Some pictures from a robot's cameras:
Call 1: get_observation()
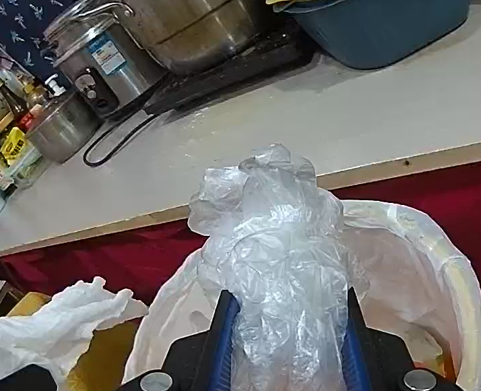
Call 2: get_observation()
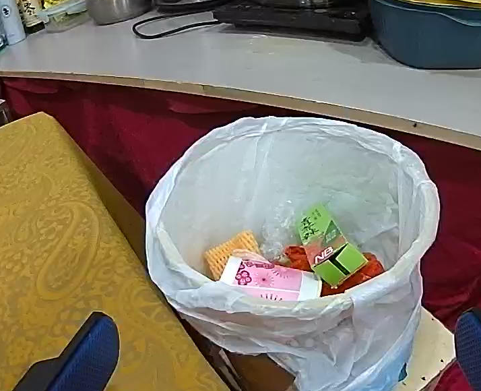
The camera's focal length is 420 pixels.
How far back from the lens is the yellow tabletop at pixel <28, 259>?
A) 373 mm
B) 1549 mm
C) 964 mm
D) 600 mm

A

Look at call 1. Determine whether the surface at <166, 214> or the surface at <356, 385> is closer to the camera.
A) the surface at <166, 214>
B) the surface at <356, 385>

B

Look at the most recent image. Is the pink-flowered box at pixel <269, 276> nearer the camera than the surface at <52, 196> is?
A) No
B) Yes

B

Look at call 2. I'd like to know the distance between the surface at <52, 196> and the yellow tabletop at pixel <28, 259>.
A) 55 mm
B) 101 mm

B

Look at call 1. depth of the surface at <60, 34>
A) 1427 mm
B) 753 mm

B

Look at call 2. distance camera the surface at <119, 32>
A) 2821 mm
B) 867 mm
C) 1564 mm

B

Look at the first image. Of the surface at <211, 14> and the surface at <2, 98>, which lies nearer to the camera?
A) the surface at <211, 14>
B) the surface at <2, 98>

A

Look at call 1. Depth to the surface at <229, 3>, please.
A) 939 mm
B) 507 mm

B

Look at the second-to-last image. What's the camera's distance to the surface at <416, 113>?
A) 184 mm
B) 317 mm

B

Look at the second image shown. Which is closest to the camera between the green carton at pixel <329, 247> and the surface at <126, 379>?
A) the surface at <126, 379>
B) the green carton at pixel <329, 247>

A

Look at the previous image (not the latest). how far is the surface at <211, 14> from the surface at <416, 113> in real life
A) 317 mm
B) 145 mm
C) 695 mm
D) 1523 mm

A

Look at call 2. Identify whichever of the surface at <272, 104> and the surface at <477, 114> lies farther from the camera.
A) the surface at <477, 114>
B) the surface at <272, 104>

B

